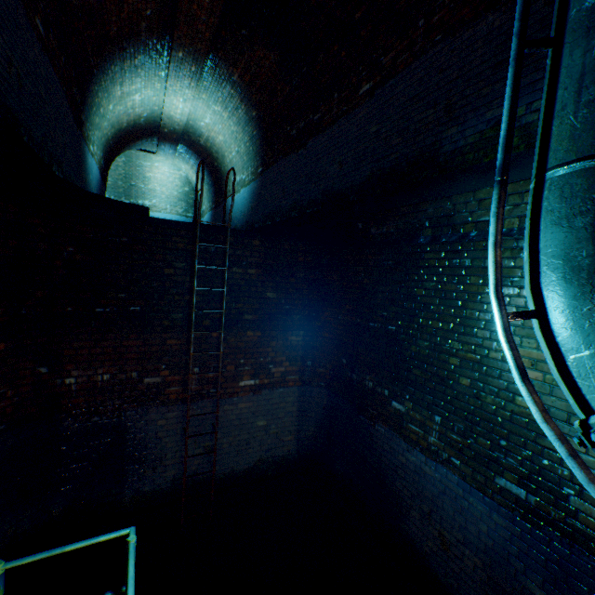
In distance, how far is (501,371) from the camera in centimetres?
295

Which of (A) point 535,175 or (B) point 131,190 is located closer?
(A) point 535,175

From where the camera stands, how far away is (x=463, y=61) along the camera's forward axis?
342 cm

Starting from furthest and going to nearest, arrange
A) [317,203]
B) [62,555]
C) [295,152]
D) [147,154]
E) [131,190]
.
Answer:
[131,190], [147,154], [295,152], [317,203], [62,555]

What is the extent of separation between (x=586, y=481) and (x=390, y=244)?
12.0ft

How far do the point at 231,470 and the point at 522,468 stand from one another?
416 cm

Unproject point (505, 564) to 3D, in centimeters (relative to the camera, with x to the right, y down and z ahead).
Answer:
(200, 257, 286)

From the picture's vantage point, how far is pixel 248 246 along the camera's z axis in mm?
4777

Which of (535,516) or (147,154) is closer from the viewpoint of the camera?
(535,516)

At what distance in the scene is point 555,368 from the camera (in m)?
1.08

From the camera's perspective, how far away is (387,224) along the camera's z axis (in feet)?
14.5

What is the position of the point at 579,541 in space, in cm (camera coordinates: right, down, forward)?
(227, 196, 239)

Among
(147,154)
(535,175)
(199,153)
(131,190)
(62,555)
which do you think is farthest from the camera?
(131,190)

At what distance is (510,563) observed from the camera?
2820 millimetres

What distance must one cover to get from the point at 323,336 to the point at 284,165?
4.74 m

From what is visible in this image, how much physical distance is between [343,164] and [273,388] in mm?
4226

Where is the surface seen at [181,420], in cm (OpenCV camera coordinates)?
(-178, 189, 457)

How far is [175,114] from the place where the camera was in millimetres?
10688

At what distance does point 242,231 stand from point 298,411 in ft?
11.0

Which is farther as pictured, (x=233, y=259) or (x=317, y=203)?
(x=317, y=203)

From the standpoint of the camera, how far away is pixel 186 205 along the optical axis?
18.0 metres

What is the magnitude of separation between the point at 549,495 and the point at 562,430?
59cm

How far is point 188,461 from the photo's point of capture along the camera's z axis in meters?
4.68
